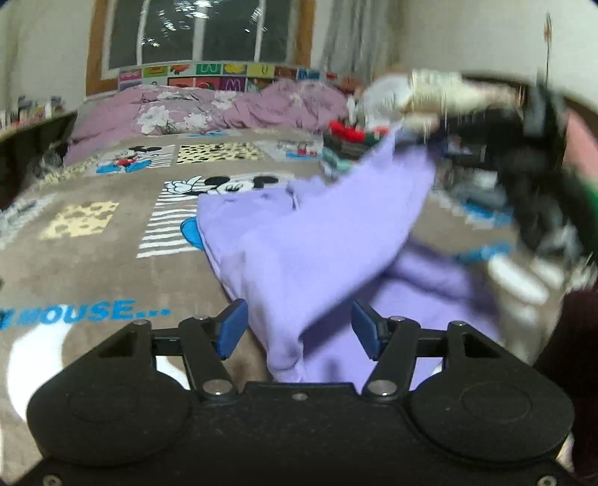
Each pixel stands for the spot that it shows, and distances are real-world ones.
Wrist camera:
Say how far the point at (x=428, y=256) is from the point at (x=337, y=322). -> They're about 160 millimetres apart.
Camera-to-point at (x=487, y=264) range? -> About 378 millimetres from the camera.
Let me know the depth of the point at (x=185, y=313). -> It's roughly 244 millimetres from the lens.
Under 100 millimetres from the camera, the point at (x=337, y=322)? -> no
